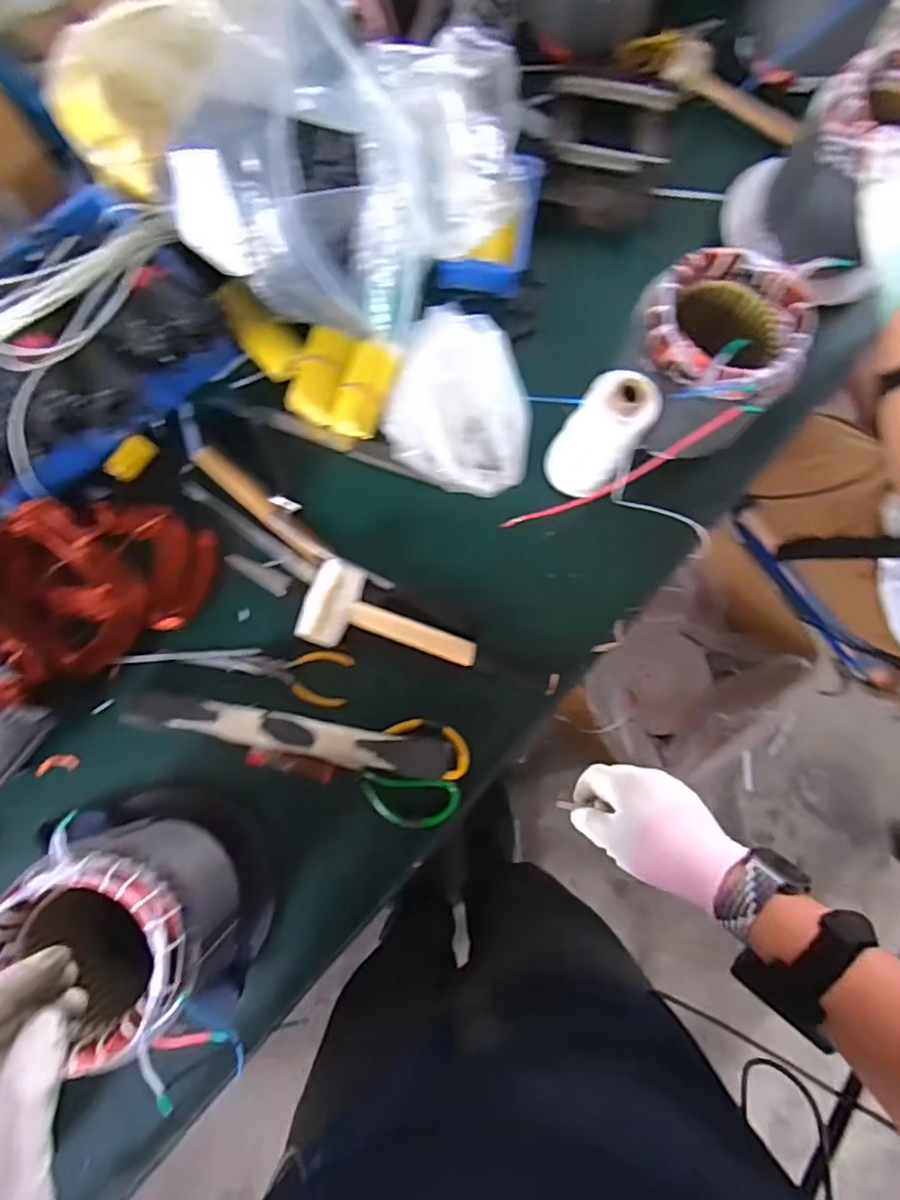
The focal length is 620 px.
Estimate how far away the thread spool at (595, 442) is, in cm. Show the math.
Edge pixels: (644, 374), (563, 494)
Actual size ≈ 14.1 cm
Apparent size = sqrt((644 - 563)^2 + (494 - 374)^2) = 145 px
Distance from the camera = focal length * actual size / apparent size = 620 * 14.1 / 145 = 60.3 cm
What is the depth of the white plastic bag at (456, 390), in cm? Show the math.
Edge pixels: (454, 307), (454, 492)
Actual size ≈ 19.3 cm
Apparent size = 492 - 307 = 185 px
Distance from the camera = focal length * actual size / apparent size = 620 * 19.3 / 185 = 64.7 cm
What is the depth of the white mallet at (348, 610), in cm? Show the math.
Edge pixels: (309, 584), (472, 666)
Actual size ≈ 18.4 cm
Apparent size = sqrt((472 - 309)^2 + (666 - 584)^2) = 182 px
Distance from the camera = focal length * actual size / apparent size = 620 * 18.4 / 182 = 62.7 cm
